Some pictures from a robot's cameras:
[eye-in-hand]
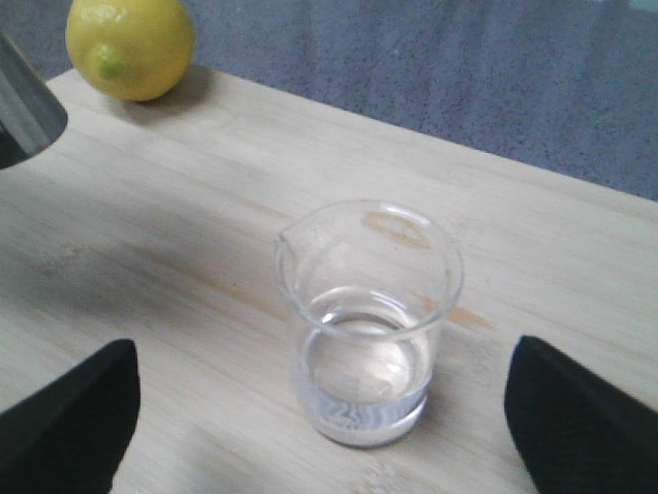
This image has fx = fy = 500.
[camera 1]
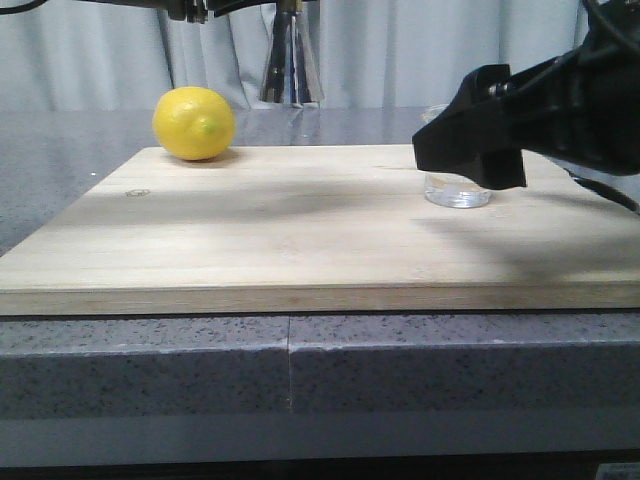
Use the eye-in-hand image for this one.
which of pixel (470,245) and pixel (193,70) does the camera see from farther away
Pixel (193,70).
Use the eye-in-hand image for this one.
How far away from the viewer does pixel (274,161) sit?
26.8 centimetres.
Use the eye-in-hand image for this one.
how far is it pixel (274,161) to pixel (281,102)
6.3 centimetres.
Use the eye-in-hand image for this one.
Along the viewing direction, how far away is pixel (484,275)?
20.9 centimetres.
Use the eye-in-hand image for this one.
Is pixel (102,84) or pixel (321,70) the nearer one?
Pixel (102,84).
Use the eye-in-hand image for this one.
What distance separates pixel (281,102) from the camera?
31.3 centimetres.
